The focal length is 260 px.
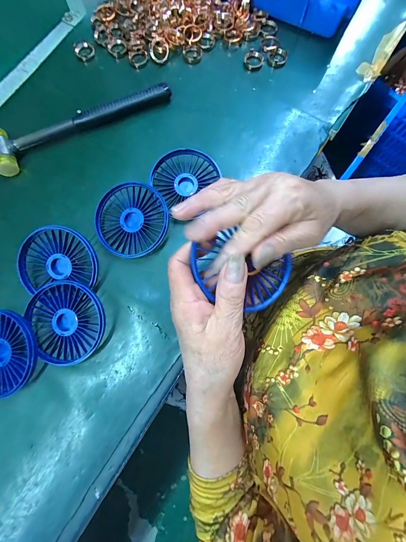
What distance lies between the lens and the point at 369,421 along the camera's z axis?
0.530 ft

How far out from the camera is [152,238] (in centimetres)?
30.4

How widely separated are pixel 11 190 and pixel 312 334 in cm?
38.9

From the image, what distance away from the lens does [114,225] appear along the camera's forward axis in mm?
315

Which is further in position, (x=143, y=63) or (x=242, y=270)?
(x=143, y=63)

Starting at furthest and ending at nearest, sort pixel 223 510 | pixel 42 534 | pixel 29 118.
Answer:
pixel 29 118
pixel 42 534
pixel 223 510

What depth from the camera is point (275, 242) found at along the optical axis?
0.640ft

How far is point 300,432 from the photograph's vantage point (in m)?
0.183

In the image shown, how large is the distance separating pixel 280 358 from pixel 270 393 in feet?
0.108

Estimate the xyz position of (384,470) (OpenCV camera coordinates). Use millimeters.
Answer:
(100, 110, 142)

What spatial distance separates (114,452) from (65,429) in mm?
58

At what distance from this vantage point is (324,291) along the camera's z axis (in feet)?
0.814

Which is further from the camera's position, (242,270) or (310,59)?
(310,59)

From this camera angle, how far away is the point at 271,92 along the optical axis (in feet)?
1.171

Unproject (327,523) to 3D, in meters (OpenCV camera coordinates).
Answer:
(0.067, 0.137, 0.139)

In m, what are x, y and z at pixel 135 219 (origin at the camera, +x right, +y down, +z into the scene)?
(-0.080, -0.061, 0.306)

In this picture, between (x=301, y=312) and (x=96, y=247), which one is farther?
(x=96, y=247)

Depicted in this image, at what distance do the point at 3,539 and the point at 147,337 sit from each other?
0.231m

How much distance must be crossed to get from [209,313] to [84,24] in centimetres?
46.6

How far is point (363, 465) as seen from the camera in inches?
5.92

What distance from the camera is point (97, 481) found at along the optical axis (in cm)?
26.2

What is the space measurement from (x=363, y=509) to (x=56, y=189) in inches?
15.86

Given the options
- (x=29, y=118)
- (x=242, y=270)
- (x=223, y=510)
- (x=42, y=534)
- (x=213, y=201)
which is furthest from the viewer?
(x=29, y=118)
